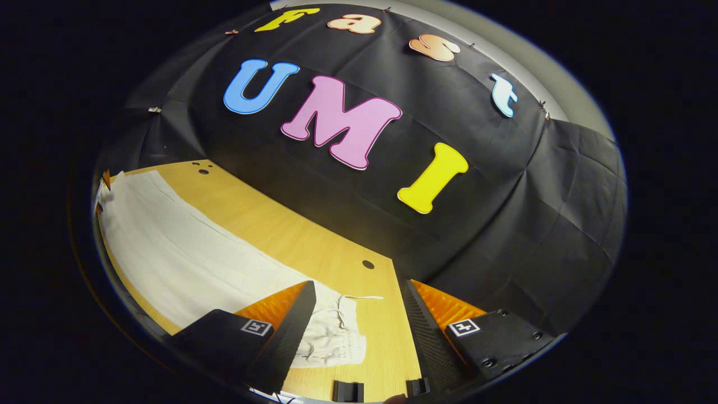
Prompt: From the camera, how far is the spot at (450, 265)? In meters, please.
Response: 0.793 meters

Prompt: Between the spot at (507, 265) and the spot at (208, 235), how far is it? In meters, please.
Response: 1.148 meters

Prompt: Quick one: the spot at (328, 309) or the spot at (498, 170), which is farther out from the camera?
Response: The spot at (498, 170)

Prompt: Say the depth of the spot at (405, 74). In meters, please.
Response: 0.472 meters

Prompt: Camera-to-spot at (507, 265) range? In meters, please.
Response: 0.591 meters

